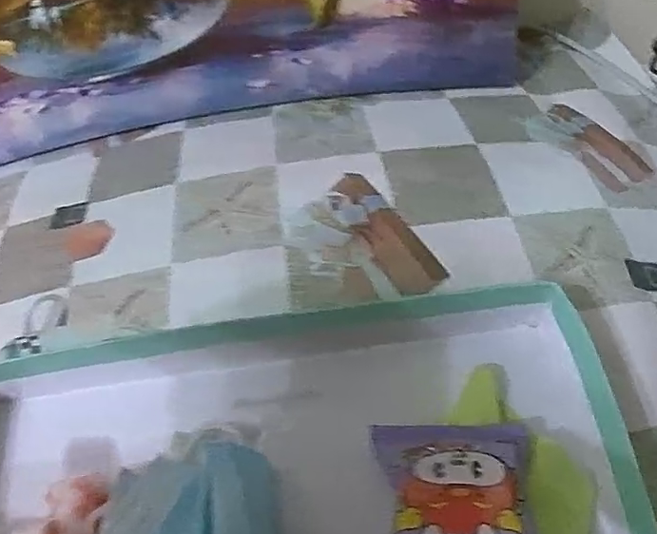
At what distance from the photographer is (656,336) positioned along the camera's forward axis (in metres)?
0.255

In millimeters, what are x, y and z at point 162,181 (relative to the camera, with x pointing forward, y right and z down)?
(352, -102, -56)

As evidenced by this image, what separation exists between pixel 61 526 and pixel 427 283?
19.6 centimetres

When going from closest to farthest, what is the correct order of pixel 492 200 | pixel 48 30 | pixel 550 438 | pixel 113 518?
pixel 113 518, pixel 550 438, pixel 492 200, pixel 48 30

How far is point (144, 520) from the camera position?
0.565ft

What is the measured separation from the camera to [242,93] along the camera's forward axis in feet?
1.293

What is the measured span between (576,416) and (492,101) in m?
0.245

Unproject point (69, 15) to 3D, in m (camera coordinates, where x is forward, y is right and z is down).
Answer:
(0.345, -0.171, -0.179)

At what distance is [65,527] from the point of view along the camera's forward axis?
17.1 cm

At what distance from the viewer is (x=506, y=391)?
237 mm

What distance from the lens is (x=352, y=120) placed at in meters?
0.380

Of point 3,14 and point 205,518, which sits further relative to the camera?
point 3,14

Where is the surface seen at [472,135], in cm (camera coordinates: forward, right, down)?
(36.0, 9.0, -8.6)

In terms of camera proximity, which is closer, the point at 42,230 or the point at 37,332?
the point at 37,332

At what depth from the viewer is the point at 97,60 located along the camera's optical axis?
367mm

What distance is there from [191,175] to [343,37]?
0.139 metres

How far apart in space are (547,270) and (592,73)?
230 millimetres

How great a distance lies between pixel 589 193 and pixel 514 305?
11.8cm

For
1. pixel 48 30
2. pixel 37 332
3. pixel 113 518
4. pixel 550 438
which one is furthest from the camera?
pixel 48 30

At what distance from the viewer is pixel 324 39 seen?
14.88 inches

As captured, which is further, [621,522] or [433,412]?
[433,412]

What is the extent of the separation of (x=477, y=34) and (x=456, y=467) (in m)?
0.310

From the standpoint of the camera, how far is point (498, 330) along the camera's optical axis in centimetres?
25.5
